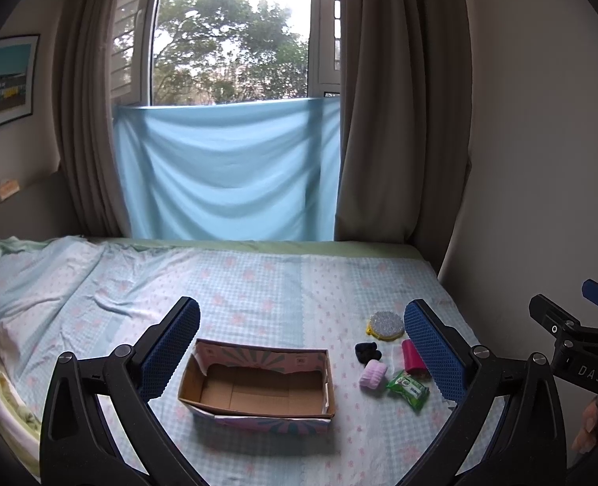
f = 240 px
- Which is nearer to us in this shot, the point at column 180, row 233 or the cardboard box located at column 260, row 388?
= cardboard box located at column 260, row 388
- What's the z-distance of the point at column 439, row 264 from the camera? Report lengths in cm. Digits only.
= 106.8
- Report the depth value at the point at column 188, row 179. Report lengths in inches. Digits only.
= 45.5
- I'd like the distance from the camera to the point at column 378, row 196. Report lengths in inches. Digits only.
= 38.0
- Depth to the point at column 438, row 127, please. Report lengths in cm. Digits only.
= 80.1
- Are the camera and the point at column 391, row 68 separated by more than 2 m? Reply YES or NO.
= NO
